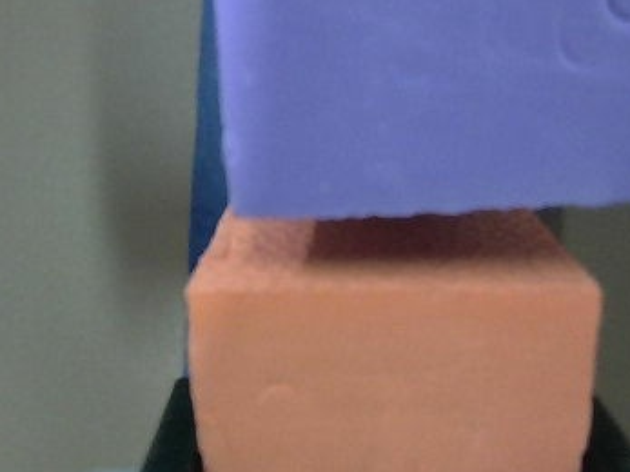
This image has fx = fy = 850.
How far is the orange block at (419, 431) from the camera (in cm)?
12.2
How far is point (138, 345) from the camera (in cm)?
18.3
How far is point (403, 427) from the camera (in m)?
0.122
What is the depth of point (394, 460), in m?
0.123
